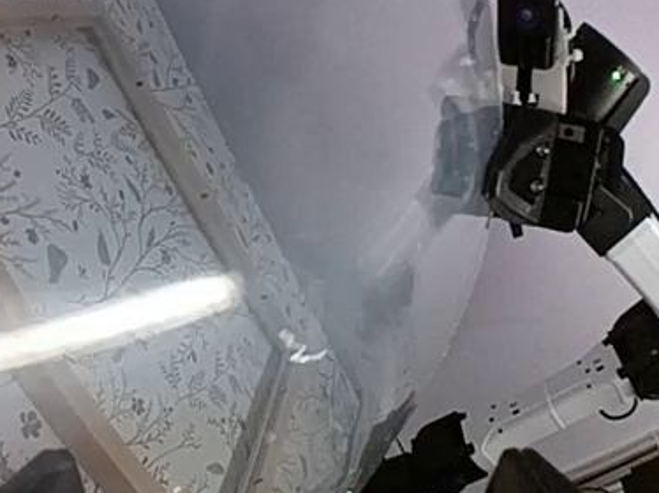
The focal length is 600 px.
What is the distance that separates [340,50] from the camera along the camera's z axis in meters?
0.80

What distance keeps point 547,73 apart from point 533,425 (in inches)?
16.93

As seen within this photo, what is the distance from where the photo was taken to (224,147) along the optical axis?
0.78 meters

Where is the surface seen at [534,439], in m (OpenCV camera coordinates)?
(0.229, 0.217, 0.624)

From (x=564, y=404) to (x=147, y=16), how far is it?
68.6 cm

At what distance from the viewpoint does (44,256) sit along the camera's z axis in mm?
369

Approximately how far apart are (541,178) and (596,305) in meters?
0.59

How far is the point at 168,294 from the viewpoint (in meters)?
0.50

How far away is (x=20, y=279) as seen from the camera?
33.7cm

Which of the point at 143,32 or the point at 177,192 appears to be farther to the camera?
the point at 143,32

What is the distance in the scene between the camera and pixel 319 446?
65.3 cm

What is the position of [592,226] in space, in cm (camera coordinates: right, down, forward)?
(20.2, -1.2, 43.2)

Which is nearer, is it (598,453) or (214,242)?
(214,242)

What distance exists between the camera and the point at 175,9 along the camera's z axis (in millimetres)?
825

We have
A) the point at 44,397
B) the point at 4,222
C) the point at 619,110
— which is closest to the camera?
the point at 44,397

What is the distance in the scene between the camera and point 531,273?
0.84 meters

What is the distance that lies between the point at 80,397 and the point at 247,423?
0.24 metres

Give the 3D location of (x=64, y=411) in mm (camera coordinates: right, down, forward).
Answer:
(-147, 96, 308)

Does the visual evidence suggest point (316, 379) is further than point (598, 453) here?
No

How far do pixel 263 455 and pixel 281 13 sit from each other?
0.59 m

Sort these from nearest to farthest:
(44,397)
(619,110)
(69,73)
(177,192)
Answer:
(44,397), (619,110), (69,73), (177,192)

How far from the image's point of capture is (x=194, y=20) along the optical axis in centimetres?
82.4

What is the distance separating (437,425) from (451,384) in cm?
21.5
